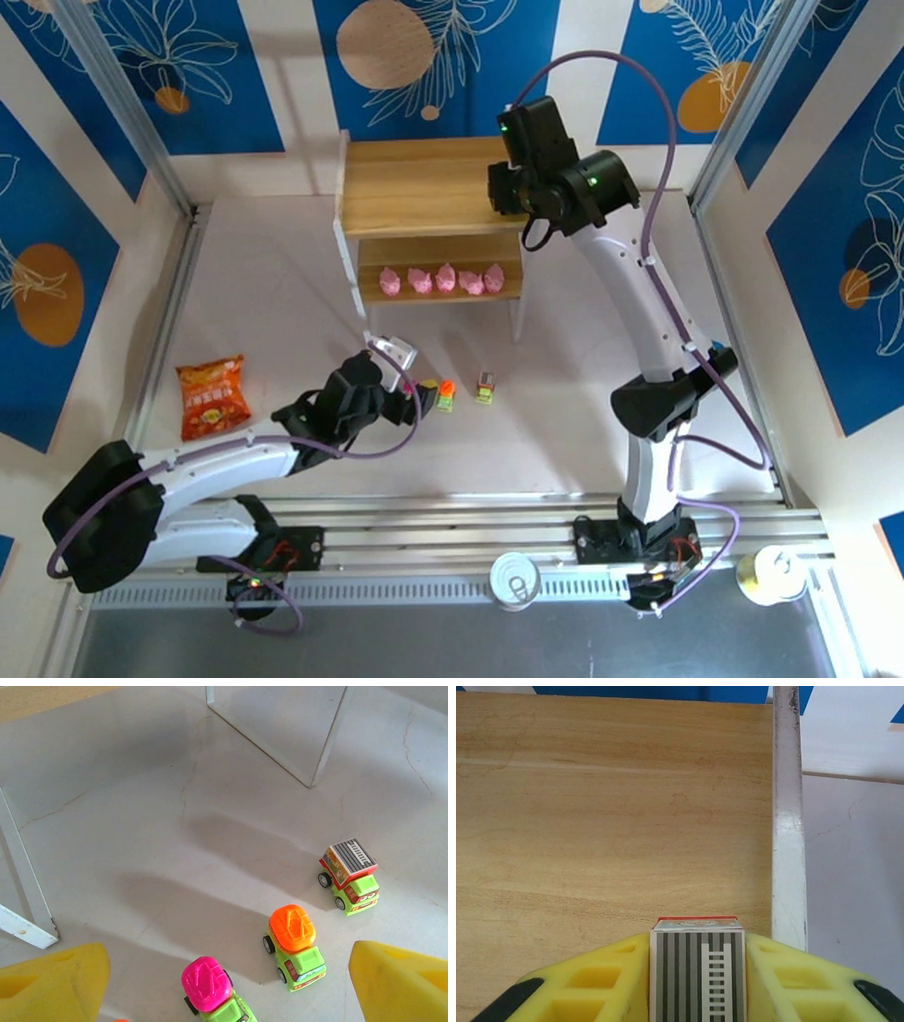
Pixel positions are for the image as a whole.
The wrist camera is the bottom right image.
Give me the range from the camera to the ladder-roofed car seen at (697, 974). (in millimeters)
Roughly 77 mm.
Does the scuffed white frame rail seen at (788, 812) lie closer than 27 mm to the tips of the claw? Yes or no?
No.
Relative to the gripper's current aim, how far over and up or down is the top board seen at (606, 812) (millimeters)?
Move the gripper 46 mm left and 20 mm up.
